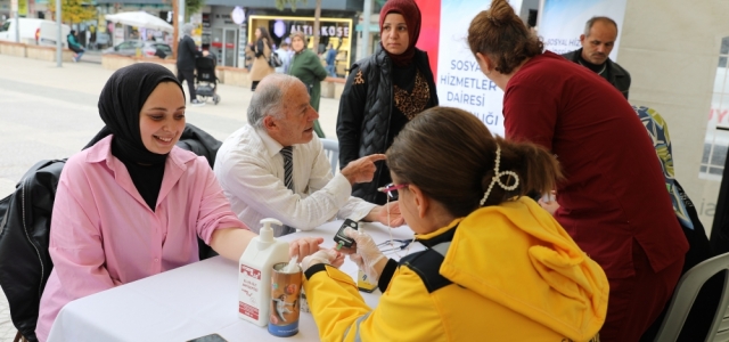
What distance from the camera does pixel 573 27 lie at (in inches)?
163

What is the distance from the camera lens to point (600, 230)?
6.06 feet

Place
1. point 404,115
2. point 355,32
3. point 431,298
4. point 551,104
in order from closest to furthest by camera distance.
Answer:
1. point 431,298
2. point 551,104
3. point 404,115
4. point 355,32

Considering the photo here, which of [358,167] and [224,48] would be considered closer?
[358,167]

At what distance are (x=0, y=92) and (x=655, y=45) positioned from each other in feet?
38.1

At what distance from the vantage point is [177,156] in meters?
2.03

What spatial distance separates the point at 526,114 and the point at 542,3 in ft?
8.72

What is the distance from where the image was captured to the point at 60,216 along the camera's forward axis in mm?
1771

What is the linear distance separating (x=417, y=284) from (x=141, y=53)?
25189 mm

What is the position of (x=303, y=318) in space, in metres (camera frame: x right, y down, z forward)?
(-0.15, 0.37, 1.52)

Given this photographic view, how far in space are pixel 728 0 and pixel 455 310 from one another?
11.2ft

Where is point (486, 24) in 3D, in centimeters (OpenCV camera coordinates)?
(40, -48, 202)

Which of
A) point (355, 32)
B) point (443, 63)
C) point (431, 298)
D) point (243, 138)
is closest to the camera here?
point (431, 298)

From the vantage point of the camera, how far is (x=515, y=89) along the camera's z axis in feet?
6.15

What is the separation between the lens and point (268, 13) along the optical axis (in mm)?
25328

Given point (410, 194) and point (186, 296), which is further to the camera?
point (186, 296)

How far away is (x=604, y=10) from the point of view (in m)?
3.89

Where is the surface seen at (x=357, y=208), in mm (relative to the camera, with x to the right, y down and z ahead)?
(-31, 156, 2564)

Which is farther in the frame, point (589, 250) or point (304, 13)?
point (304, 13)

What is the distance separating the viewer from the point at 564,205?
1.91 metres

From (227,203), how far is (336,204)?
45 centimetres

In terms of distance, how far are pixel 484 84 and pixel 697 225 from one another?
2.09 m

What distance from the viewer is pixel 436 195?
121 centimetres
